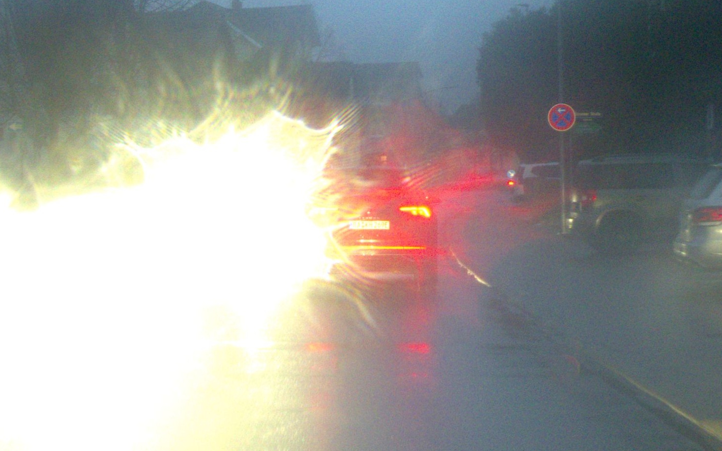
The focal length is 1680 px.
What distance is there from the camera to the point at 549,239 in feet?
121

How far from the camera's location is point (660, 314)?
17778 mm

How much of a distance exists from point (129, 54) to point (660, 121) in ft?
58.8

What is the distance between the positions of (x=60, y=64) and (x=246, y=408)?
38207 mm

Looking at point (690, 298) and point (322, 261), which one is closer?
point (690, 298)

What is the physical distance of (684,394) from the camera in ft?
37.0

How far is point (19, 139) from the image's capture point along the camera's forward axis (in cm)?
4524

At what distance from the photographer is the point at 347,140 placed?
20923 mm

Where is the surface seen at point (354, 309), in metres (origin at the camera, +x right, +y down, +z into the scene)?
(-0.08, 1.04, 21.00)

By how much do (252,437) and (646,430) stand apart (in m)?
2.33

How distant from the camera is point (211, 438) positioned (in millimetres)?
9711

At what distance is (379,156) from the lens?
20.9 meters

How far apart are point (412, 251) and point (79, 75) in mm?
26163

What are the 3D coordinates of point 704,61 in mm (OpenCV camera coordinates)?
(7546, -3592, 36815)

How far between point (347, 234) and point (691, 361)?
8.48 metres

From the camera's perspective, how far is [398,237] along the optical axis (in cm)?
2103

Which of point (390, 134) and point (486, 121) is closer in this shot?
point (390, 134)

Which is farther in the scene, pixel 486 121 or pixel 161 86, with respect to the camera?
pixel 161 86

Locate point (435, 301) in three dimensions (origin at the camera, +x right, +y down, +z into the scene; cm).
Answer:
(93, 94, 2107)

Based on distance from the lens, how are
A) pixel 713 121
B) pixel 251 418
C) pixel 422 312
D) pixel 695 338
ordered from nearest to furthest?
pixel 251 418 → pixel 695 338 → pixel 422 312 → pixel 713 121

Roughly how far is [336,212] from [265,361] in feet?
23.9

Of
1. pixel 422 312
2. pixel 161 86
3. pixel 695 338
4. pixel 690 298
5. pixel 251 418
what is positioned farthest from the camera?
pixel 161 86

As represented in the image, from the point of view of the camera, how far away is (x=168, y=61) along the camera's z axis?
157 feet
